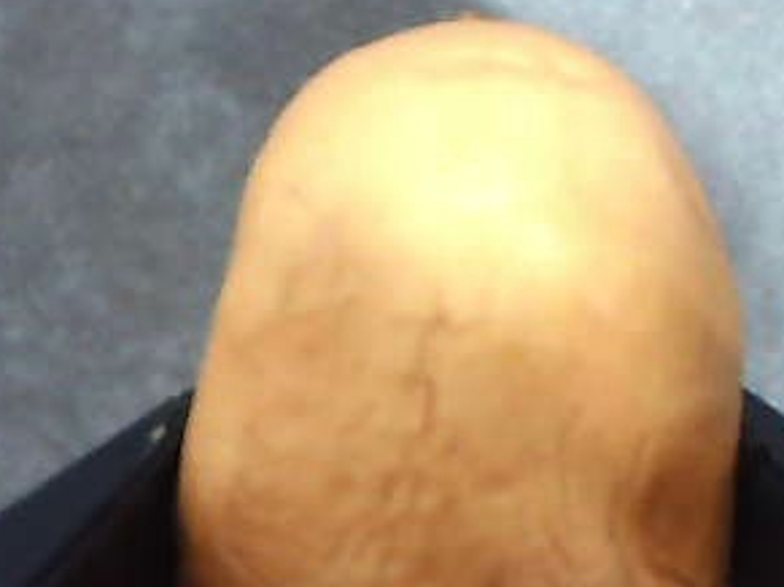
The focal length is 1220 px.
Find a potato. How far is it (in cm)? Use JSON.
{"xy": [464, 426], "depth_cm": 9.6}
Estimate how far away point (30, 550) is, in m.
0.09
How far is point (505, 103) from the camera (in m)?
0.10
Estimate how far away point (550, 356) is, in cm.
9.7
